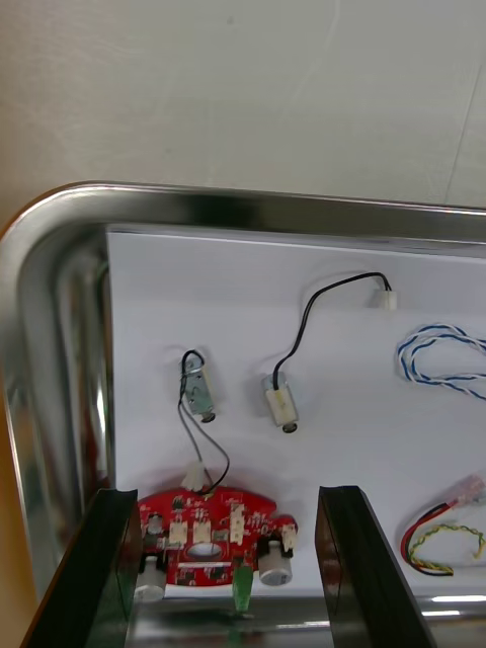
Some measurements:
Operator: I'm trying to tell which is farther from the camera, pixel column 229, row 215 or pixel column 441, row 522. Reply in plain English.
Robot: Pixel column 441, row 522 is farther.
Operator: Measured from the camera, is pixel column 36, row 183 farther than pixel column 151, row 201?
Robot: yes
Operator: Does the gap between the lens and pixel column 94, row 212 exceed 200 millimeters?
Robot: no
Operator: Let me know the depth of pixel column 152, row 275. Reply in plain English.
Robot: That's 154 millimeters.
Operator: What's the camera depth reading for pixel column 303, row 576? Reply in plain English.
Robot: Close to 227 millimeters.
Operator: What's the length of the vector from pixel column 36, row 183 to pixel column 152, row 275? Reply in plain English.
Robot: Close to 53 millimeters.
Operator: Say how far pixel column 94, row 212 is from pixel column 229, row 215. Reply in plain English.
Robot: It's about 41 millimeters.
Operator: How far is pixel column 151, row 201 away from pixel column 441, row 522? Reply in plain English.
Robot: approx 226 millimeters
